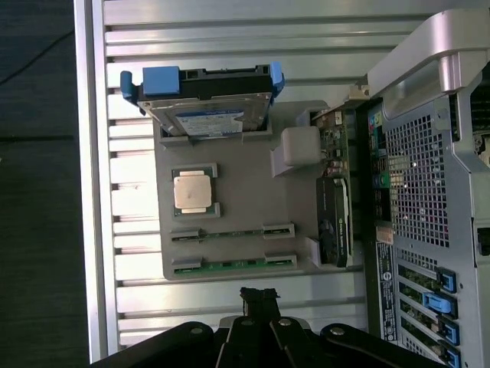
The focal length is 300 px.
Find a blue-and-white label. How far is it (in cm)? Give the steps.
Position in the image: (218, 123)
Endpoints: (181, 125), (242, 121)
Span in pixels = √((242 − 181)² + (125 − 121)²) = 61 px
Physical span ≈ 5.9 cm
Depth = focal length × physical span ÷ span in pixels = 300 × 5.9 ÷ 61 = 29.0 cm
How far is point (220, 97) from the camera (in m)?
0.22
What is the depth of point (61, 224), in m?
1.22
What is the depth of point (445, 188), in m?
0.24
